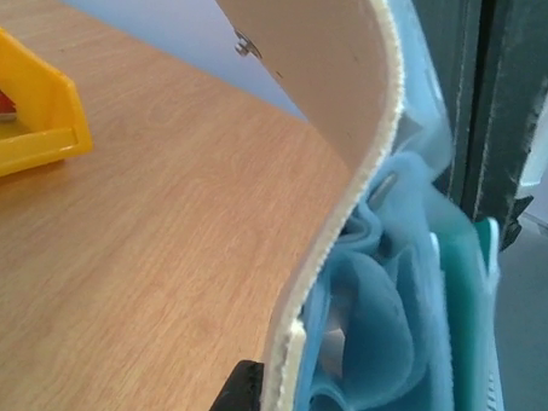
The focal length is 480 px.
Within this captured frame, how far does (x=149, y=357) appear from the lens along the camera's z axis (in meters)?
0.34

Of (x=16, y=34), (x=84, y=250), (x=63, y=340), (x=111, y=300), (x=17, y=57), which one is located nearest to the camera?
(x=63, y=340)

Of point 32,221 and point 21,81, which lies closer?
point 32,221

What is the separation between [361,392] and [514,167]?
4.5 centimetres

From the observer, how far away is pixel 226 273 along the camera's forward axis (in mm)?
435

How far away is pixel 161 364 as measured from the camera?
34.0 cm

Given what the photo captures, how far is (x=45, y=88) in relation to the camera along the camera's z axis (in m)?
0.46

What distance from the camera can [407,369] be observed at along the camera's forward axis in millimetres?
75

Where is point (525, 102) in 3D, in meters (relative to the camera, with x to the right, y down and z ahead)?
(0.040, -0.016, 0.075)

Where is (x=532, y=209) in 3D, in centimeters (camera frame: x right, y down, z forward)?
(42.6, 0.7, 77.1)

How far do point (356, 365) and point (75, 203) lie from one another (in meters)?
0.41

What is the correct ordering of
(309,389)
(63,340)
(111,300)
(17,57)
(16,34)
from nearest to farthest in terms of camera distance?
(309,389), (63,340), (111,300), (17,57), (16,34)

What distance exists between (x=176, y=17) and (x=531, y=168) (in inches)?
23.45

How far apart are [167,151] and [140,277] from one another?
0.20 meters

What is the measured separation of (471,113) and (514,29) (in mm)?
14

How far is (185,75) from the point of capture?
73.8 centimetres

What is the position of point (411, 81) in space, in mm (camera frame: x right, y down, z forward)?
(21, -19, 74)

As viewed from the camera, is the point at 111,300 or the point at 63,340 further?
the point at 111,300

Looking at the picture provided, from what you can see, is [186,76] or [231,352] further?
[186,76]

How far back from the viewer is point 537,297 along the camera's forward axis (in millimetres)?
589

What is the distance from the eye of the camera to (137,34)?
2.647 feet

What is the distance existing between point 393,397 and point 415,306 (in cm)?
1.5

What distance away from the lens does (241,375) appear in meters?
0.08
